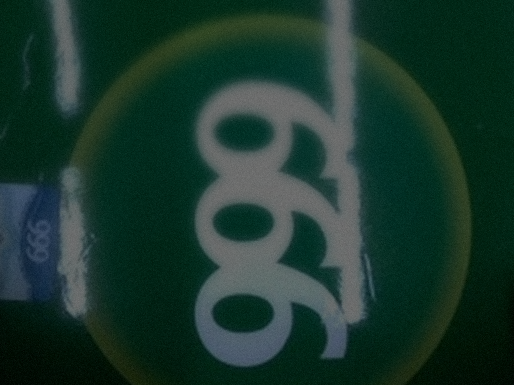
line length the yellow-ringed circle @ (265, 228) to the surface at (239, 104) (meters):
0.015
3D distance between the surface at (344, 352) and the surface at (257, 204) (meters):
0.020
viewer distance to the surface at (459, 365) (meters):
0.064
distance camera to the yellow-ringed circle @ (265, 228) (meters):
0.058
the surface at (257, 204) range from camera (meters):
0.058
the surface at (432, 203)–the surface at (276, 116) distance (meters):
0.022
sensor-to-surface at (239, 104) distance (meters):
0.058
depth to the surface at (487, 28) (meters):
0.064
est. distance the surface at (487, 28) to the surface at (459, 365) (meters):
0.041
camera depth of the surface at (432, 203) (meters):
0.062
